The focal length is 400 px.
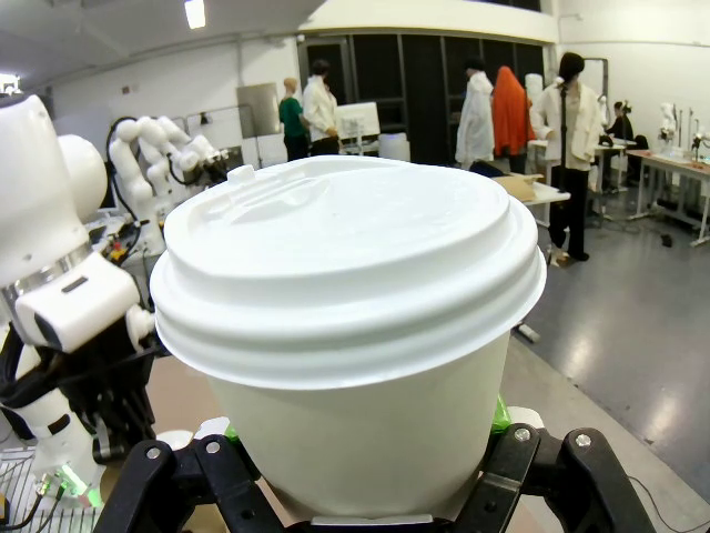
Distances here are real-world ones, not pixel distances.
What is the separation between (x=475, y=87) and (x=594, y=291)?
78.41 inches

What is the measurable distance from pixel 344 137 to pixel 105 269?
4754 mm

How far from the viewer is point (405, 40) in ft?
19.175

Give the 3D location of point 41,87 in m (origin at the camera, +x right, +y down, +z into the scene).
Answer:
(-4.799, -2.873, 4.330)

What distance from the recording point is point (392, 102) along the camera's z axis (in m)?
6.210

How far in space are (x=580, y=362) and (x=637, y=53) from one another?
18.641 ft

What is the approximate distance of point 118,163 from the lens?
5.834ft

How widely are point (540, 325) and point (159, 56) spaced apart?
19.924 ft

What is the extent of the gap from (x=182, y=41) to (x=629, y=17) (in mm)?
6972

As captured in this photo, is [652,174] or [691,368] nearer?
[691,368]

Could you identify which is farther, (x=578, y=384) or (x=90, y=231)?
(x=90, y=231)

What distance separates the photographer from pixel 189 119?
5.488 meters

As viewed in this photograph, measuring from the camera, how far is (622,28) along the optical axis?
4.645 metres

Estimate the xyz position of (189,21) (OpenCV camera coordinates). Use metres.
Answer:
(-1.944, -2.962, 3.797)

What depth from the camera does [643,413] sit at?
5.196 ft

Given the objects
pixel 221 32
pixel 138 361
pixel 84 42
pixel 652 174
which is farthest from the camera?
pixel 221 32

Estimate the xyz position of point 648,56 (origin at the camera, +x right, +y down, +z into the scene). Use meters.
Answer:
(4.504, -3.366, 4.353)

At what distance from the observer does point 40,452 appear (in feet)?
2.000

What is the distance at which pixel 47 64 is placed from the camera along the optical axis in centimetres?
342.6

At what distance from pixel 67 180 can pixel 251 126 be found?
6.180 metres

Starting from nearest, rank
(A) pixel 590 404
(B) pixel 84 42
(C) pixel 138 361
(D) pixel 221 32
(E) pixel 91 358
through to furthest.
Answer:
(E) pixel 91 358
(C) pixel 138 361
(A) pixel 590 404
(B) pixel 84 42
(D) pixel 221 32

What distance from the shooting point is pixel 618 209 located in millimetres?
4391
